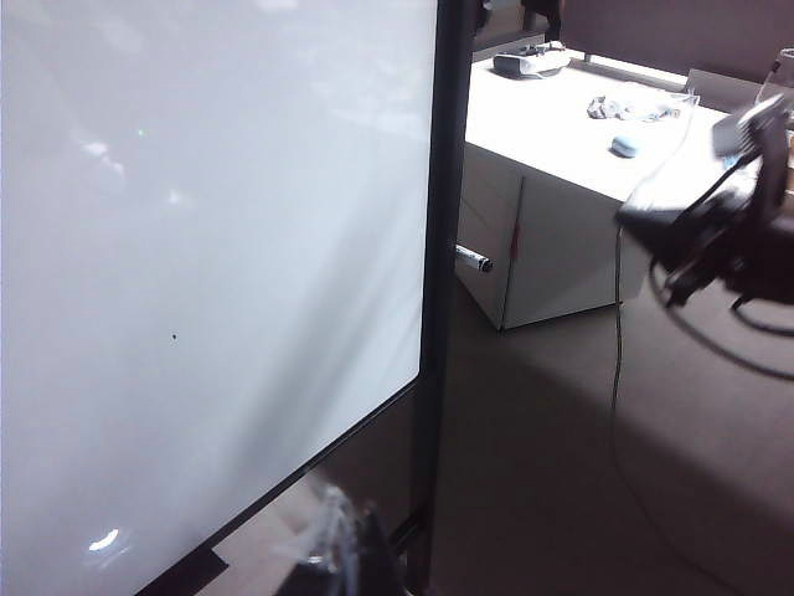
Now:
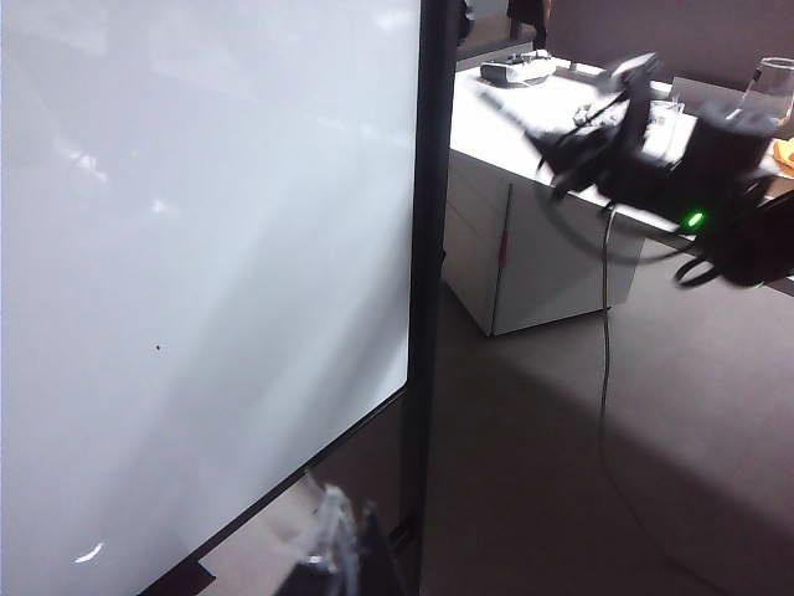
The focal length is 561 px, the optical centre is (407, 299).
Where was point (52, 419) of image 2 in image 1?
[67, 409]
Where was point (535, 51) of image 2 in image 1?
[548, 42]
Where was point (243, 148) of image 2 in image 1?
[258, 139]
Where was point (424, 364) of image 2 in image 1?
[436, 358]
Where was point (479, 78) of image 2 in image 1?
[492, 70]
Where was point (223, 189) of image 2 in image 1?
[238, 180]
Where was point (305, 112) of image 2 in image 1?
[320, 103]
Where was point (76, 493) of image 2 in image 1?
[89, 483]
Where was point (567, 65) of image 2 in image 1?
[581, 56]
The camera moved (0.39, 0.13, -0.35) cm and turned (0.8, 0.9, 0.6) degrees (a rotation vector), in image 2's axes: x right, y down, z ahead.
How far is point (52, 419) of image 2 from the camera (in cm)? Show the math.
Match in image 1: (67, 409)
Lens distortion: small
Without the rotation = (67, 409) rotated by (-0.8, -0.9, -0.6) degrees = (55, 422)
Disparity in x = 55 - 52 = 3 px, too small to triangulate
Depth ~ 37.3 cm
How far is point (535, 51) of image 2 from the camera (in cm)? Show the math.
Match in image 1: (548, 42)
Lens distortion: small
Without the rotation = (548, 42) rotated by (-0.8, -0.9, -0.6) degrees = (535, 51)
Disparity in x = 535 - 535 = 0 px, too small to triangulate
Depth ~ 174.8 cm
